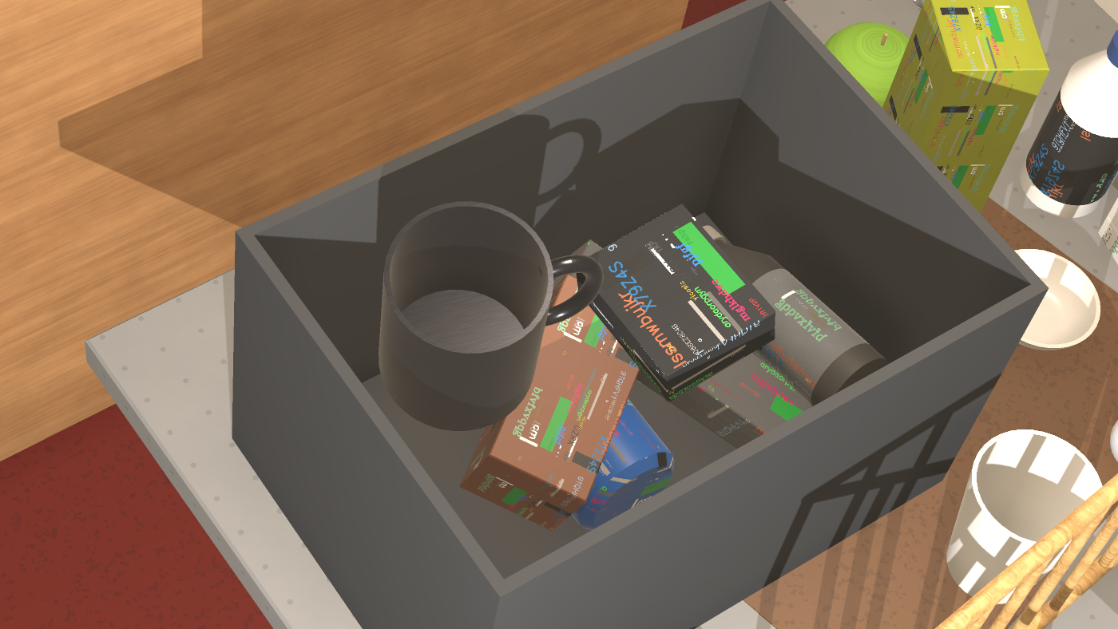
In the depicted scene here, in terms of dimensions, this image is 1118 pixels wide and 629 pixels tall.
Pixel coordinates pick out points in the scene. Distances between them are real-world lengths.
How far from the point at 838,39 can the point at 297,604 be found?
564mm

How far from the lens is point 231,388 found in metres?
1.39

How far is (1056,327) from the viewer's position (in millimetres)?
1494

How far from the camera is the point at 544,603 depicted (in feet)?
3.69

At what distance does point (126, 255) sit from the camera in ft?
6.22

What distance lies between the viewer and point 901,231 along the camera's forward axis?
1.32 meters

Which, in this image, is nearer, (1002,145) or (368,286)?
(368,286)

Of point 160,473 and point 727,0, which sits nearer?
point 160,473

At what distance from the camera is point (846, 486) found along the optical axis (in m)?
1.29

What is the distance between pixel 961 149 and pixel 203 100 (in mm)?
667

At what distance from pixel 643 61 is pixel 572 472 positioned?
0.827 ft

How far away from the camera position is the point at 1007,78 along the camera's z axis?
1.39 metres

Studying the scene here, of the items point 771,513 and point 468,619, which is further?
point 771,513

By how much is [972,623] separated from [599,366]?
27.4 centimetres

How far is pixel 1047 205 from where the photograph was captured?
1.55m

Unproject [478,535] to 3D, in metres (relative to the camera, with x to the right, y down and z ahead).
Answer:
(-0.050, 0.137, 1.344)

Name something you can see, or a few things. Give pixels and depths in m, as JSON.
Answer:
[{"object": "box", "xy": [679, 303], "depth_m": 1.233}, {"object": "cup", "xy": [1019, 499], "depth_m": 1.372}]

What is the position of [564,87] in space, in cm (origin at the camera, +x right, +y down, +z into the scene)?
(0.4, -13.4, 127.3)
